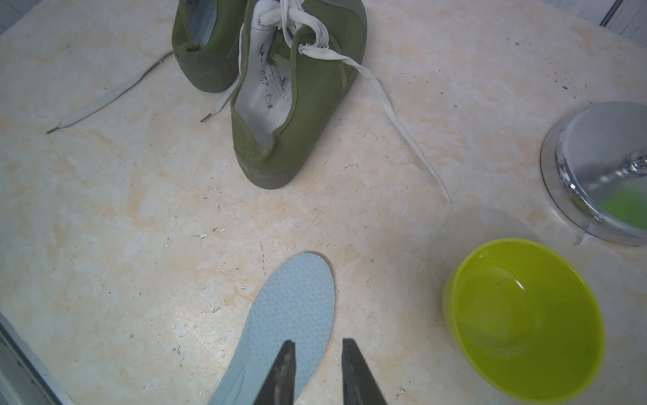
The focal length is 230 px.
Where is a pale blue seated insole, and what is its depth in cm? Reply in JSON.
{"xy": [293, 307], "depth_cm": 22.7}
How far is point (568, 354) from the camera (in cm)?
17.9
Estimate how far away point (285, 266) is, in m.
0.237
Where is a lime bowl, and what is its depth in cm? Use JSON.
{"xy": [520, 305], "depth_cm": 21.4}
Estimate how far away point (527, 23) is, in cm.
30.1
